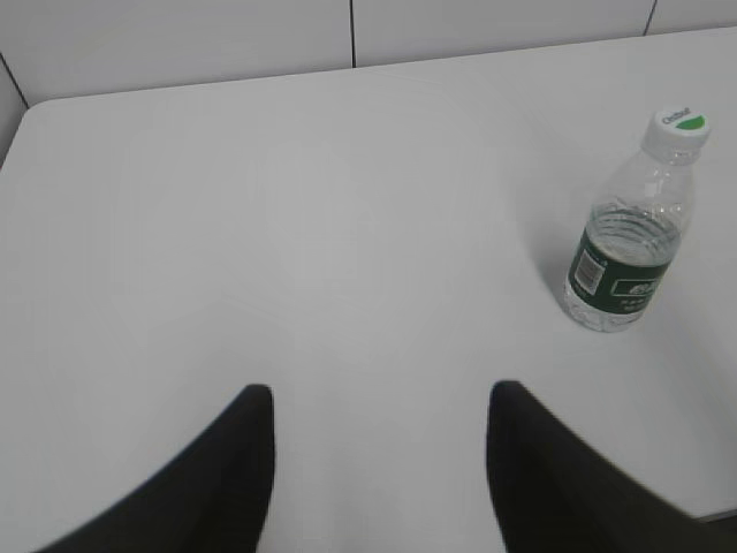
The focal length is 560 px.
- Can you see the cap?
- Yes.
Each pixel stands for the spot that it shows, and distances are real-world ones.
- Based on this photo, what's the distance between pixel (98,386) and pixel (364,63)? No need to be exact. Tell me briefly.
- ~52 centimetres
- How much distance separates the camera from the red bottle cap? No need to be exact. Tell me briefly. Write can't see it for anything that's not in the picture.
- can't see it
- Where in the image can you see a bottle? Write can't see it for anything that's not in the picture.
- (628,242)
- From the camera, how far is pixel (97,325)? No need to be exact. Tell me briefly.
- Depth: 47 centimetres.
